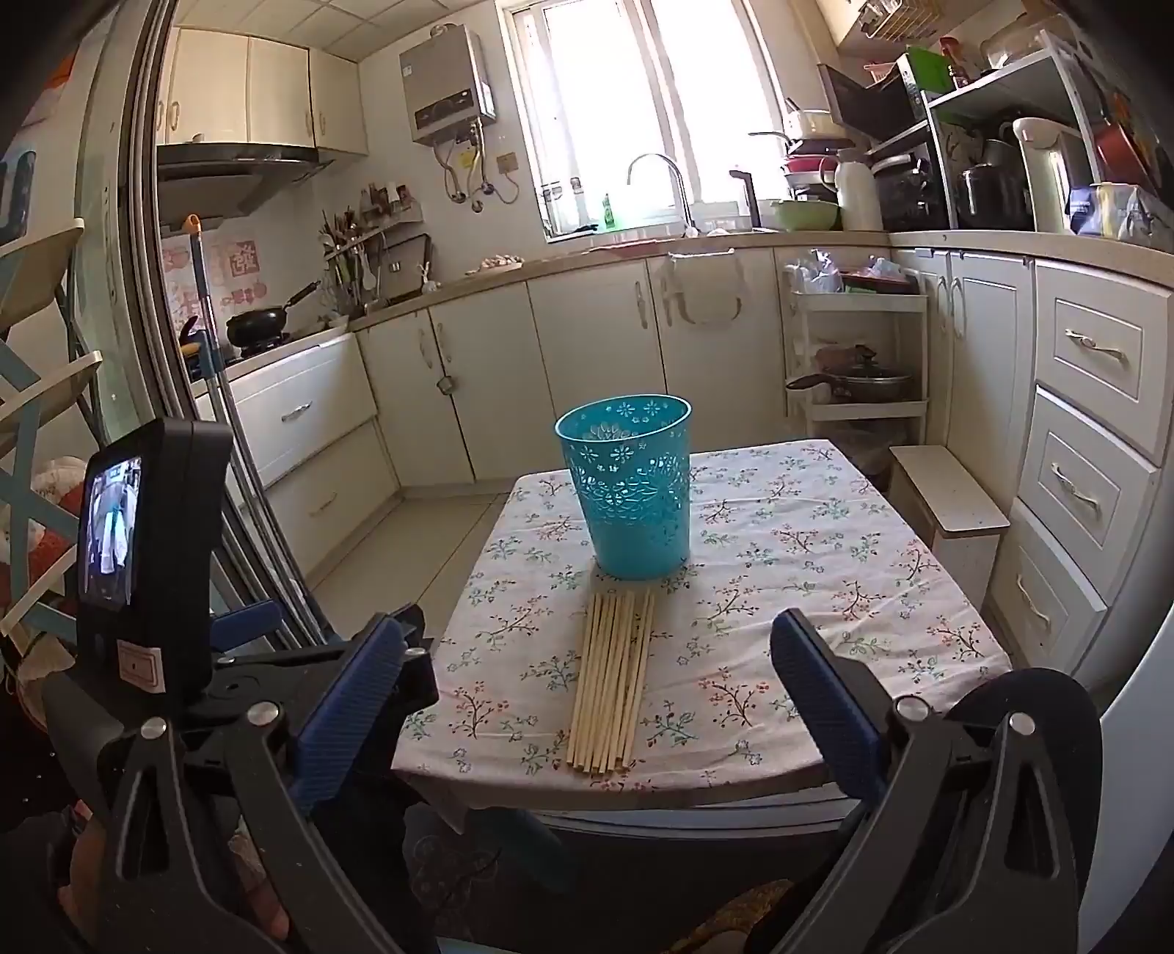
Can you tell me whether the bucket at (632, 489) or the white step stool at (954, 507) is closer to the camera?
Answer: the bucket
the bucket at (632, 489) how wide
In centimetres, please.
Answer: 10.8cm
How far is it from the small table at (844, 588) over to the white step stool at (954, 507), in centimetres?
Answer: 56.5cm
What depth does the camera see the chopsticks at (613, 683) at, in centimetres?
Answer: 33.0cm
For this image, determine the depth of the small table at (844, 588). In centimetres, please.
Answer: 36.3cm
